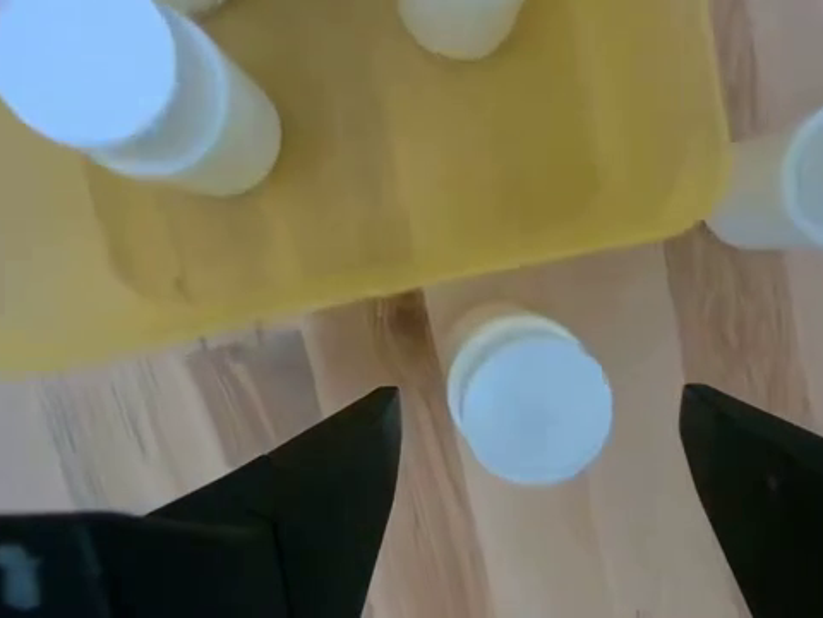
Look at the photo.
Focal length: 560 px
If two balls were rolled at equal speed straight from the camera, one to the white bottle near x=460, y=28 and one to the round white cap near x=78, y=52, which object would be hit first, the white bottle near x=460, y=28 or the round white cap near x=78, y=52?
the round white cap
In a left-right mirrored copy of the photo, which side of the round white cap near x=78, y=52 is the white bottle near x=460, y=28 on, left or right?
left
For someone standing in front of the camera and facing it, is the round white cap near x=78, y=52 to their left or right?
right
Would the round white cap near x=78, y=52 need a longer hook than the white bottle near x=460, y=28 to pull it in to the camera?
no
